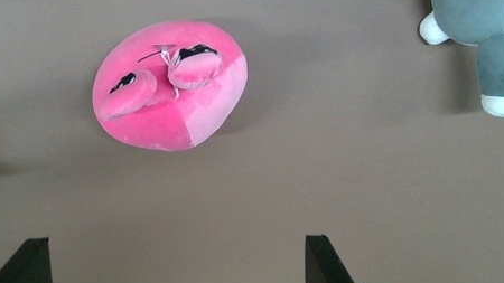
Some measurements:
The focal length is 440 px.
Could you work out how far sideways the hand needs to shift to line up with the pink toy at (168, 85)? Give it in cm. Answer: Close to 2.6 cm left.
would 41 cm of forward travel leave the gripper short of the pink toy at (168, 85) Answer: No
